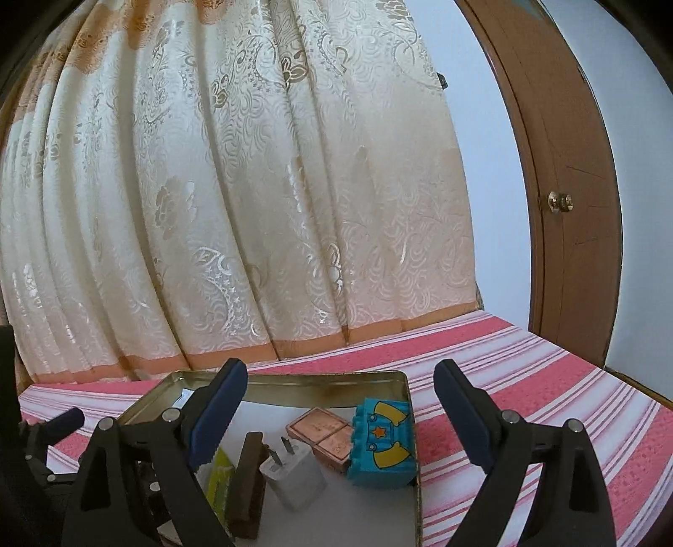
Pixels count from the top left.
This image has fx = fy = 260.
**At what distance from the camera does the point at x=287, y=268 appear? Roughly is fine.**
362 mm.

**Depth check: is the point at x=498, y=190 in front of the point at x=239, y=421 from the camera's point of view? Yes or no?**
No.

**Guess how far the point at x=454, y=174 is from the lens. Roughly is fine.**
348 mm.

